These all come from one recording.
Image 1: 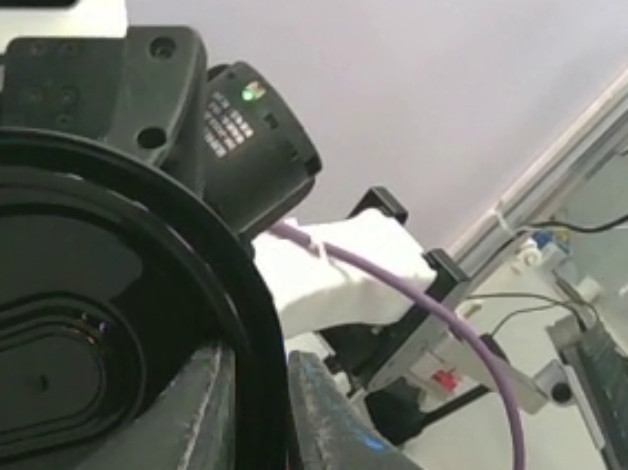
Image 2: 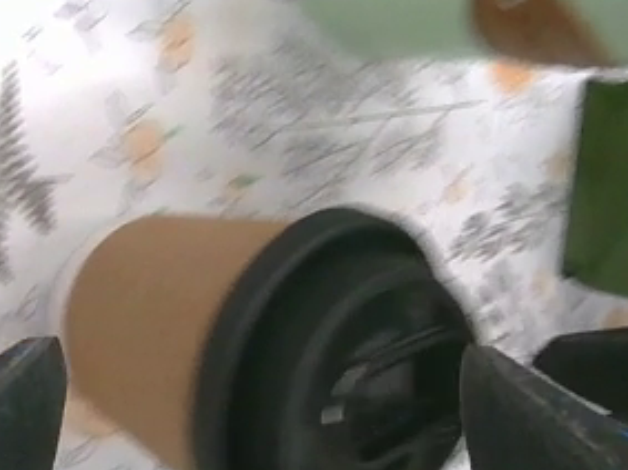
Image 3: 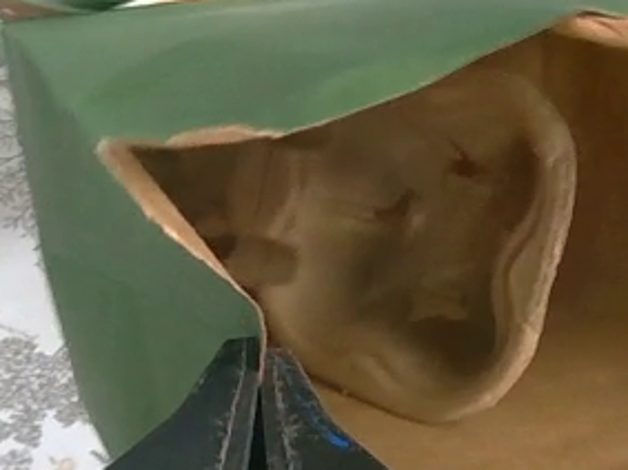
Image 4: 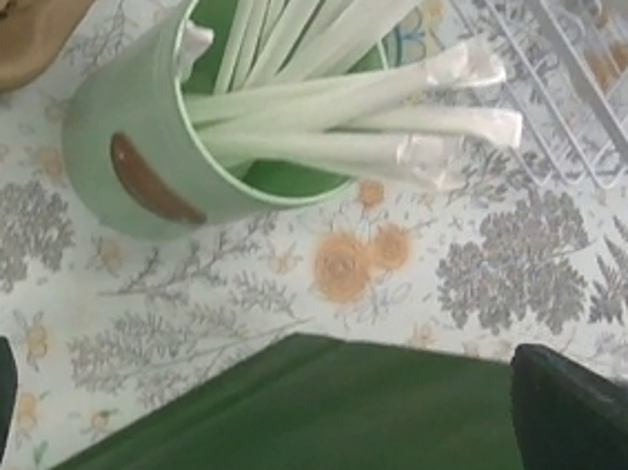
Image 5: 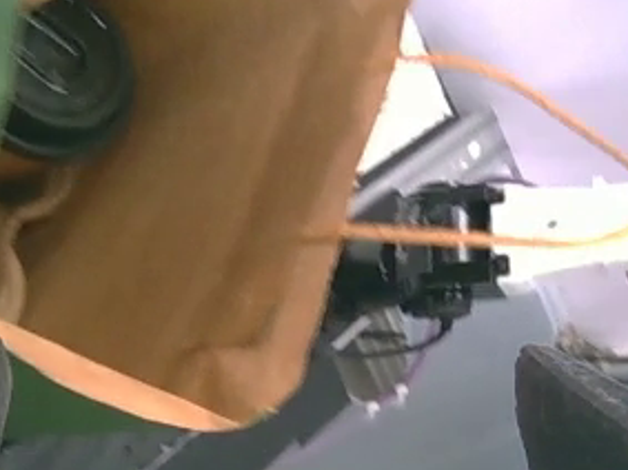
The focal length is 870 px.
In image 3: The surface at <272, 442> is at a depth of 0.10 metres.
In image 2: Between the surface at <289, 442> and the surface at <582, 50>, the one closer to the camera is the surface at <289, 442>.
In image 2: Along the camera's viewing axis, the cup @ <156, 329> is 0.21 metres out.
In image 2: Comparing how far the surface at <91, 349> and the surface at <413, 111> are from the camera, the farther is the surface at <413, 111>.
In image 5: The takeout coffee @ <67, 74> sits 0.38 metres from the camera.
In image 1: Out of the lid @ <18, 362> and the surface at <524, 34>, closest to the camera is the lid @ <18, 362>.
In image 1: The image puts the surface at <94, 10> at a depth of 0.28 metres.
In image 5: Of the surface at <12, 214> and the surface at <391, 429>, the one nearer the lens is the surface at <12, 214>.
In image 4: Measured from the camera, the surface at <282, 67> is 0.41 metres away.
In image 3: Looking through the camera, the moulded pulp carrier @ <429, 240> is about 0.33 metres away.
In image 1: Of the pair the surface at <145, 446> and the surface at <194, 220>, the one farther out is the surface at <194, 220>.
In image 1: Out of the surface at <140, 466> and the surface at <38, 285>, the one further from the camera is the surface at <38, 285>.
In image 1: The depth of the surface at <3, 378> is 0.14 metres.
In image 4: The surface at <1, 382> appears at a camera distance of 0.14 metres.
